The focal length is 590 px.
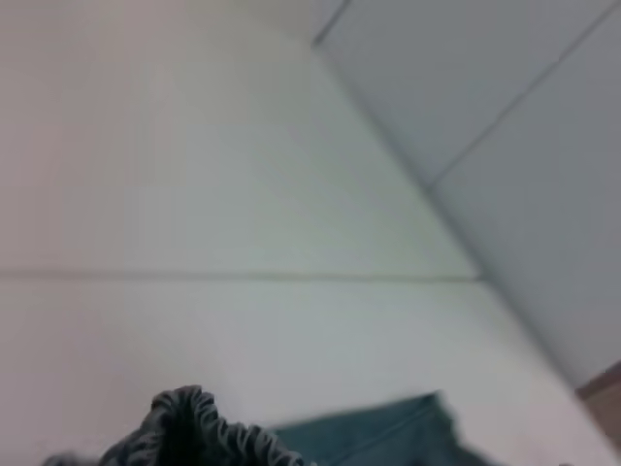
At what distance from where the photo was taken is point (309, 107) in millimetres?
927

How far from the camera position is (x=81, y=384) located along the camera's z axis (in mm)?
357

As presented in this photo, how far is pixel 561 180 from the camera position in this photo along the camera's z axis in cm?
86.8

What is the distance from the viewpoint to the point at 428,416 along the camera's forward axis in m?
0.557

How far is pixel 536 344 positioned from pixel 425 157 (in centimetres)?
35.7

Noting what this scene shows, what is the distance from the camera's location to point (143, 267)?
455 millimetres

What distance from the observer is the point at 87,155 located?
0.505 meters

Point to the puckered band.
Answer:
(185, 422)

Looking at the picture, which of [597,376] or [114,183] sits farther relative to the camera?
[597,376]

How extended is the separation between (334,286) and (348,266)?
0.055 m

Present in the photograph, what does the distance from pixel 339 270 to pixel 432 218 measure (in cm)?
34.1

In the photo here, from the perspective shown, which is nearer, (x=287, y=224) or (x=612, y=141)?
(x=287, y=224)

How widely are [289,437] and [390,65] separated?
0.795 metres

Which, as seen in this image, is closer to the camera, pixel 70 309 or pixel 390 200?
pixel 70 309

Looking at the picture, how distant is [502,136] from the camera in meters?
0.929

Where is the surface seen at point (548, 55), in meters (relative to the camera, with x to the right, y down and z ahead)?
(0.362, -0.267, 0.884)

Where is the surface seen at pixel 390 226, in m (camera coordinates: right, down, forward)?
(0.119, -0.013, 0.811)

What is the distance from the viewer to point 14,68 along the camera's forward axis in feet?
1.715
